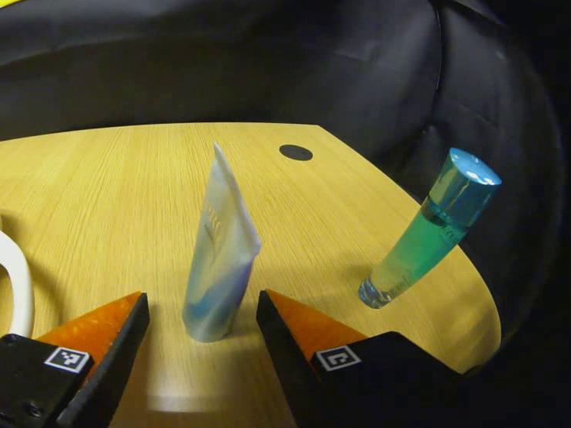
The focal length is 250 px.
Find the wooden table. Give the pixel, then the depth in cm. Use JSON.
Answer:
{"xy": [116, 199], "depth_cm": 20.8}

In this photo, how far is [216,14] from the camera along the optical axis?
0.269m

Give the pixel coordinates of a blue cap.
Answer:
(466, 186)

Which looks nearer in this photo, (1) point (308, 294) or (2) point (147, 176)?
(1) point (308, 294)

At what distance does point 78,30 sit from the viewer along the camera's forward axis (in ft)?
0.569

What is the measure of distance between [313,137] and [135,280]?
1.354ft

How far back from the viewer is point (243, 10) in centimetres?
28.2

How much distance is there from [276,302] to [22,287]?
0.477ft

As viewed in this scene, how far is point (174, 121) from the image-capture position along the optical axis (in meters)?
0.388

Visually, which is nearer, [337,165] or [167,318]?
[167,318]

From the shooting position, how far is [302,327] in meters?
0.109

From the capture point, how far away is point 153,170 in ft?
0.858

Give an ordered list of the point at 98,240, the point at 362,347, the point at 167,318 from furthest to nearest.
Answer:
the point at 98,240 > the point at 167,318 > the point at 362,347

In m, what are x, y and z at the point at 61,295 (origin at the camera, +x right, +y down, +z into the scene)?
(-0.151, 0.074, 0.114)

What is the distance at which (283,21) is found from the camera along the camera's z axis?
32.5 cm

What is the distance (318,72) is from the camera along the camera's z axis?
43.5 centimetres

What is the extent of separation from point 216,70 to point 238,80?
47 mm

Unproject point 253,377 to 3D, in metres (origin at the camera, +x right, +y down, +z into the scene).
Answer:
(-0.009, 0.115, 0.123)

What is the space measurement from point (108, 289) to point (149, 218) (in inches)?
3.48

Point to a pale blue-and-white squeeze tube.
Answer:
(221, 253)
